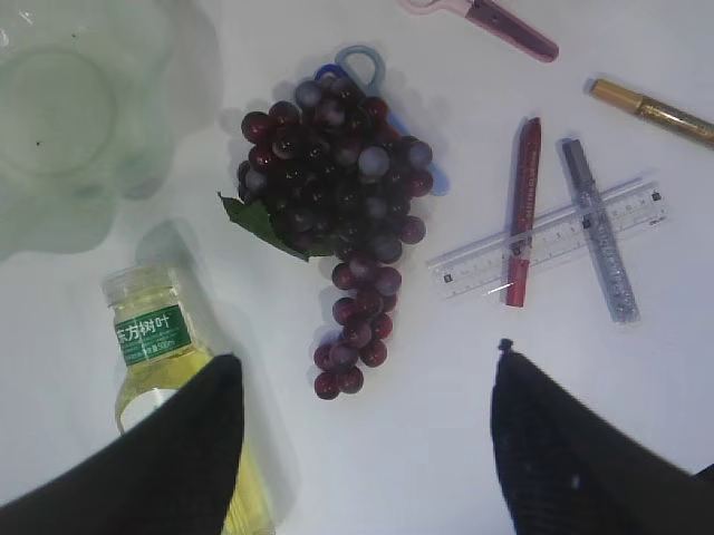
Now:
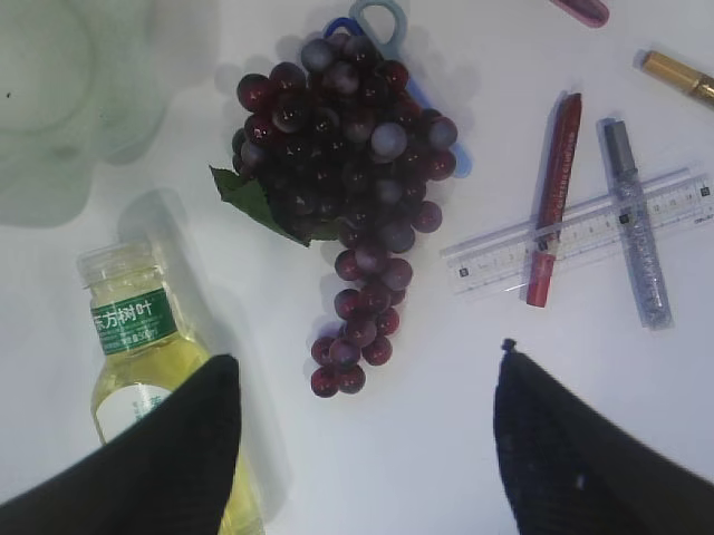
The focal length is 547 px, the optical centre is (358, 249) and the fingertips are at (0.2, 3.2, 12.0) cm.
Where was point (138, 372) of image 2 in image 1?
[157, 380]
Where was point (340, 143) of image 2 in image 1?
[332, 167]
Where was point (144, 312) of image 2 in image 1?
[162, 325]
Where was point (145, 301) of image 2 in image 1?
[163, 315]
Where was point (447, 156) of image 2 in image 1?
[425, 174]
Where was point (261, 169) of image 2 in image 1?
[264, 193]
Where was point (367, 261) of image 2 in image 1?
[360, 269]
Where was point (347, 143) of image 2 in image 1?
[338, 167]
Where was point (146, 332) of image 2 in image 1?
[164, 343]
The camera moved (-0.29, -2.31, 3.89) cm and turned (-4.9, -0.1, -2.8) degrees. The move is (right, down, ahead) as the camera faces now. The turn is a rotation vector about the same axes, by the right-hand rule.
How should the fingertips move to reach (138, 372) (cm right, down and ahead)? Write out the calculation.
Match in image 1: (157, 380)
Lens distortion: small
Without the rotation = (157, 380) rotated by (4.9, 0.1, 2.8) degrees = (156, 322)
Parallax in y = 322 - 372 = -50 px
Pixels from centre = 322 - 249 = 73 px
Depth = (focal length * move down - pixels from centre * move ahead) / parallax = (547 * (-2.31) - 73 * 3.89) / (-50) = (-1263.57 - 283.97) / (-50) = -1547.54 / (-50) = 31.0 cm
Right of the camera ~ -12.3 cm
Down from the camera ~ 6.9 cm
From the fingertips = (right, down, depth) - fingertips = (-12.3, 6.9, 31.0) - (0.2, 3.2, 12.0) = (-12.5, 3.7, 19.0) cm
Between the fingers? no
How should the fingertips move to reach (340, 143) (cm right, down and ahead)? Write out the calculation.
Match in image 1: (332, 167)
Lens distortion: small
Without the rotation = (332, 167) rotated by (4.9, 0.1, 2.8) degrees = (338, 117)
Parallax in y = 117 - 143 = -26 px
Pixels from centre = 117 - 249 = -132 px
Depth = (focal length * move down - pixels from centre * move ahead) / parallax = (547 * (-2.31) - (-132) * 3.89) / (-26) = (-1263.57 - (-513.48)) / (-26) = -750.09 / (-26) = 28.8 cm
Right of the camera = (x - centre x) * depth / focal length = (340 - 358) * 28.8 / 547 = -0.9 cm
Down from the camera = (y - centre y) * depth / focal length = (143 - 249) * 28.8 / 547 = -5.6 cm
From the fingertips = (right, down, depth) - fingertips = (-0.9, -5.6, 28.8) - (0.2, 3.2, 12.0) = (-1.1, -8.8, 16.8) cm
Between the fingers? no
